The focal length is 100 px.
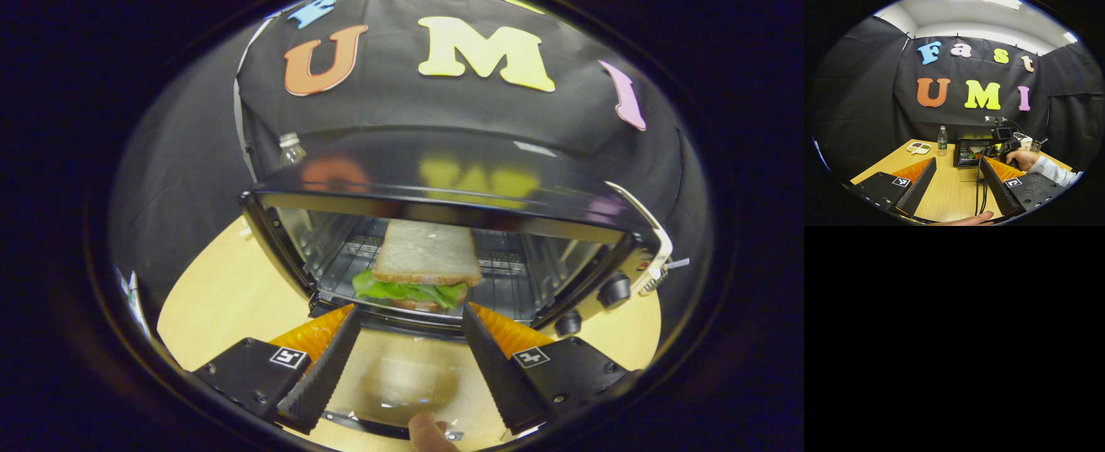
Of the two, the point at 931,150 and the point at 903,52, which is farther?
the point at 903,52

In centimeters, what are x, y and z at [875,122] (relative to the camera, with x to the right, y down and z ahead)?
(-65.6, 7.7, 63.1)

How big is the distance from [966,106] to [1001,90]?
37.8 cm

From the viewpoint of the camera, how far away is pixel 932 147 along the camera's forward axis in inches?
26.65

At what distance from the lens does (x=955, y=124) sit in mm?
844

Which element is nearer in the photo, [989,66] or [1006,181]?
[1006,181]

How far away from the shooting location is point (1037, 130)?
31.23 inches

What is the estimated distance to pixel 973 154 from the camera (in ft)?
1.536

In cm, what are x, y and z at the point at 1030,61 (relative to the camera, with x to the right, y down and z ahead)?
(90.7, -73.3, 79.8)

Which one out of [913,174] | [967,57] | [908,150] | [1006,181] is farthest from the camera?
[967,57]

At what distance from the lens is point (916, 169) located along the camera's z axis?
0.321 feet

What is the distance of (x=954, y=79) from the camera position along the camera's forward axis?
33.66 inches

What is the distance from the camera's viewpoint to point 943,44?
84.3 cm

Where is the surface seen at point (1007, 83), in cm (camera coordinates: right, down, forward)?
(50.5, -32.9, 84.0)

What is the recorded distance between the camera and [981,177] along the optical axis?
35.0 centimetres

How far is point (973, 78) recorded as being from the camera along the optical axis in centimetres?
85.5

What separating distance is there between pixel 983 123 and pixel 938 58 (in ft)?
2.715

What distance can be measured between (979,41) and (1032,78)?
0.771 metres

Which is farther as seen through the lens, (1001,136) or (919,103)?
(919,103)

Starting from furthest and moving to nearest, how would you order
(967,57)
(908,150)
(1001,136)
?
(967,57) → (908,150) → (1001,136)

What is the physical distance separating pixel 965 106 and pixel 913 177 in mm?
798

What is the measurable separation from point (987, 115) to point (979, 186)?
672mm

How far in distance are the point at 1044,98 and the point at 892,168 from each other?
4.858ft
